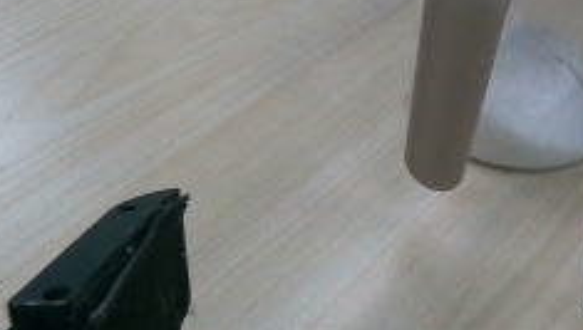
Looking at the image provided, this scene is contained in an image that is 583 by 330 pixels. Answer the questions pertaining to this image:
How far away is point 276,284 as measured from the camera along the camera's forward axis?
15.9cm

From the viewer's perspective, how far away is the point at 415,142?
0.458ft

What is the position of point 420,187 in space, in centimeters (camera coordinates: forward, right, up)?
(17.7, 4.3, -0.8)

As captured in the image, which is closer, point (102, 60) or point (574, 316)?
point (574, 316)

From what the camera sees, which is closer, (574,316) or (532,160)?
(574,316)

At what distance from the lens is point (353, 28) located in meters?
0.24

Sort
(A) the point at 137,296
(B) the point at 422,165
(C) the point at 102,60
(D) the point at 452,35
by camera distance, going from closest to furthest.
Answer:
(A) the point at 137,296
(D) the point at 452,35
(B) the point at 422,165
(C) the point at 102,60

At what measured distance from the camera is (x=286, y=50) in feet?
0.76

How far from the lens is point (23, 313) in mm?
66

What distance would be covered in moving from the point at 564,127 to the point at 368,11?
0.11m

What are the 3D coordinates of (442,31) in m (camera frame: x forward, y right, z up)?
(0.116, 0.033, 0.029)

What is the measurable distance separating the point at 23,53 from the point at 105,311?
209 mm

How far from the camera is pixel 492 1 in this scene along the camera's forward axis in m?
0.11

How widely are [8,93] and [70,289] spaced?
0.612ft

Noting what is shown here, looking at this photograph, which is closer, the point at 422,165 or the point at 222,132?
the point at 422,165

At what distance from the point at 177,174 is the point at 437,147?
0.10 metres

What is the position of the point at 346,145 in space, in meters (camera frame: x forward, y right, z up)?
(0.192, 0.020, 0.007)

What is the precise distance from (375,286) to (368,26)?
12.8 centimetres

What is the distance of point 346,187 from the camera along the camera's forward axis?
18.0cm

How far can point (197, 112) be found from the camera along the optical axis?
0.692ft

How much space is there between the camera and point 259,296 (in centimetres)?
15.7

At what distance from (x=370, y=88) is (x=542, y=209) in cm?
8.0

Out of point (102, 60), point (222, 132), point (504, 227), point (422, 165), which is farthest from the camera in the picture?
point (102, 60)
